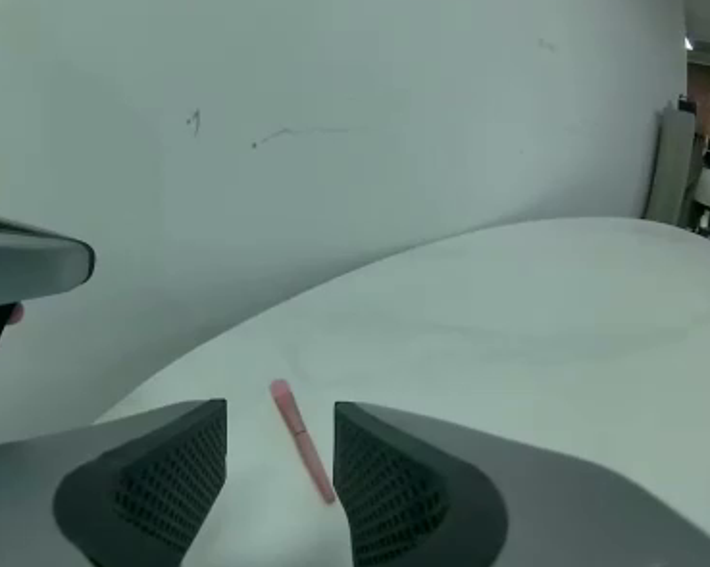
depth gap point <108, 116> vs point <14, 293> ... 0.116 m
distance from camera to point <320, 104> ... 0.285 m
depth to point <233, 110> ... 0.245 m
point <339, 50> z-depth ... 0.266 m
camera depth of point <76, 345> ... 0.262 m
